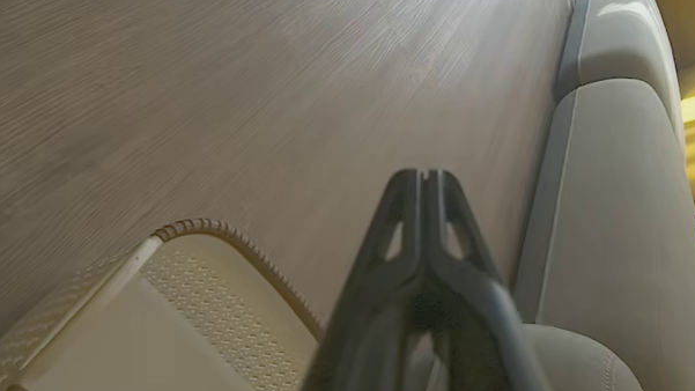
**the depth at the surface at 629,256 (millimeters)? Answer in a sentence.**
From where the picture was taken, the surface at 629,256 is about 1085 mm away.

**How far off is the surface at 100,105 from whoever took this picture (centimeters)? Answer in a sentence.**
In camera coordinates, the surface at 100,105 has a depth of 57.6 cm.

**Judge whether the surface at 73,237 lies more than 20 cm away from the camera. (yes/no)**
yes

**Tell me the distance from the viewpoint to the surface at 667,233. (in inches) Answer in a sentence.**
The surface at 667,233 lies at roughly 45.3 in from the camera.

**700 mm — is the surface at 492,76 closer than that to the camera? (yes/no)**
no

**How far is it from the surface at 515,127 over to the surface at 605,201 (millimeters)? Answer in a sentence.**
In the real scene, the surface at 515,127 and the surface at 605,201 are separated by 369 mm, point to point.

